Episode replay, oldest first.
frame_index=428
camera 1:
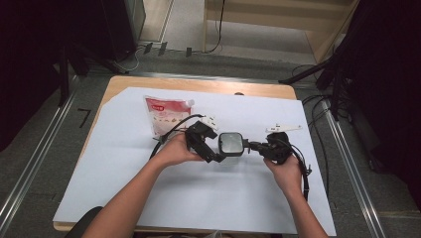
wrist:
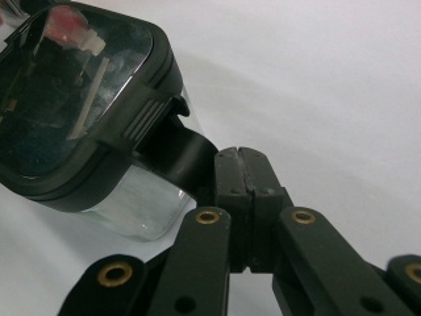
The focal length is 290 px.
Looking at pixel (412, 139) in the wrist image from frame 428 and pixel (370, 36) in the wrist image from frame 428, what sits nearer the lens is pixel (412, 139) in the wrist image from frame 428.
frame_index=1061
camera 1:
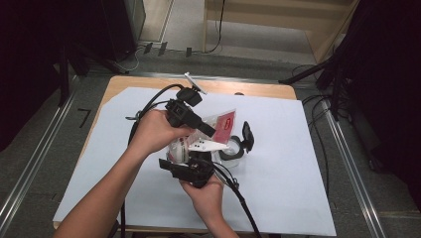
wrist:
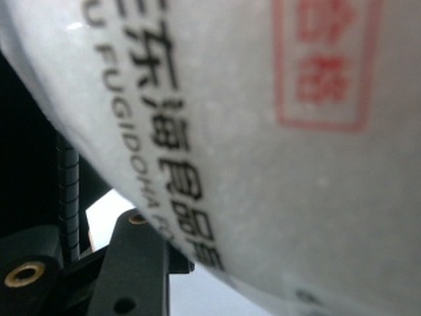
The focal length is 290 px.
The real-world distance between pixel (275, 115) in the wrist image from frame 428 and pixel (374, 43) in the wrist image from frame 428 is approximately 8.4 cm.
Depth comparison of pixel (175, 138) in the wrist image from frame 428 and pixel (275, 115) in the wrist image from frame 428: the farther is pixel (275, 115) in the wrist image from frame 428.
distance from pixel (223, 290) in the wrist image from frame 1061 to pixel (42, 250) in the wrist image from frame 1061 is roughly 14.3 cm
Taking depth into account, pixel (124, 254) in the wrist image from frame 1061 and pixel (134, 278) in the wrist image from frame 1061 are 0.9 cm apart.
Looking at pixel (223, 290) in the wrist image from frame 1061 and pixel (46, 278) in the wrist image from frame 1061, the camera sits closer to pixel (46, 278) in the wrist image from frame 1061.
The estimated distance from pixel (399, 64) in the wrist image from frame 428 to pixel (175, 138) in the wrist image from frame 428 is 15.8 cm.
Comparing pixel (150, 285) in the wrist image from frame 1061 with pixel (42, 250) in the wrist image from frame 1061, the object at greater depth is pixel (42, 250) in the wrist image from frame 1061.
